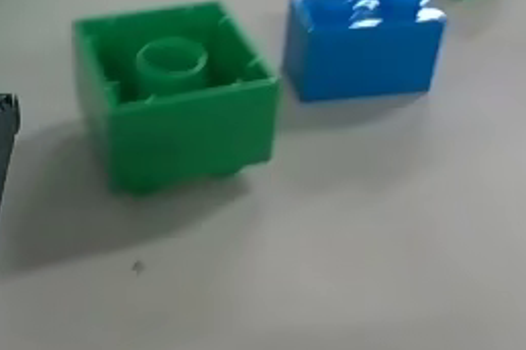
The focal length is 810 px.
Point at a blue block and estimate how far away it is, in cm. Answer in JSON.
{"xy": [367, 43], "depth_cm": 17.4}
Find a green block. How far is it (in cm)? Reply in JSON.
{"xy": [178, 94], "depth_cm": 14.7}
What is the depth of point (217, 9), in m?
0.164
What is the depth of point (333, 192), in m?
0.155
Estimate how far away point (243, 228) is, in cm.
14.5
